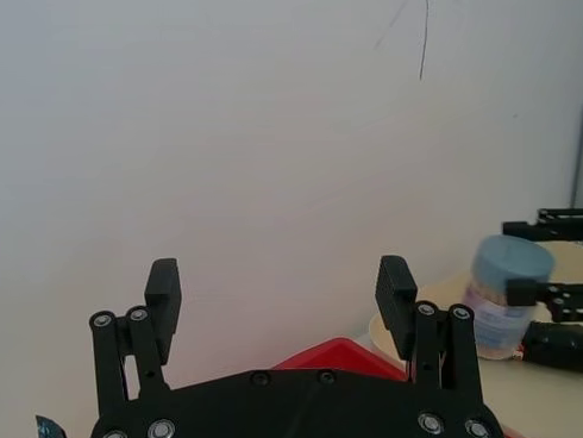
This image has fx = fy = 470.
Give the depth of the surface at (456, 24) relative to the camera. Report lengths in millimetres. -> Roughly 537 millimetres.
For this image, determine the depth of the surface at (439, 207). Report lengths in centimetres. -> Roughly 62.9 centimetres.
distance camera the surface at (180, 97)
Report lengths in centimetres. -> Roughly 36.8 centimetres.
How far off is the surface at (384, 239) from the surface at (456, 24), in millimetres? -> Roughly 259 millimetres.
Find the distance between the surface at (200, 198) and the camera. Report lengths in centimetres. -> Roughly 40.6 centimetres.
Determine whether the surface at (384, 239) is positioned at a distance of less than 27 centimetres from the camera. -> No.
